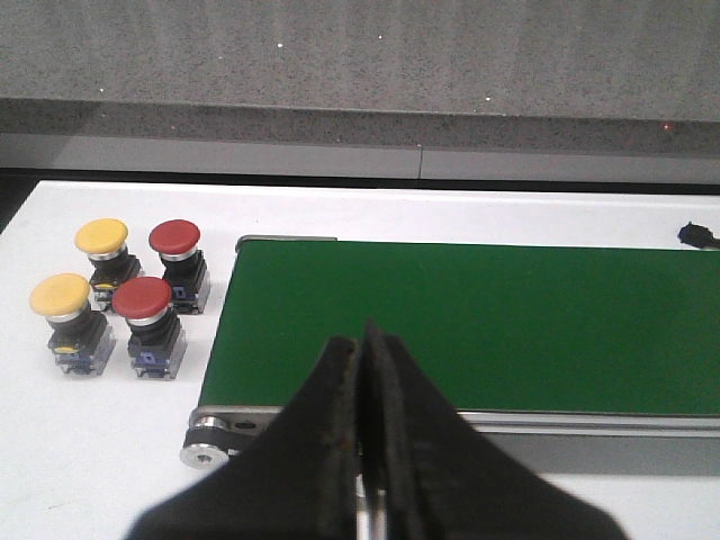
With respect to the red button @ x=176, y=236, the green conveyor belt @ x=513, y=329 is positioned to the right in the frame.
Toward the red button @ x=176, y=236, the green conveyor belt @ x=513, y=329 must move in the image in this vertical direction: up.
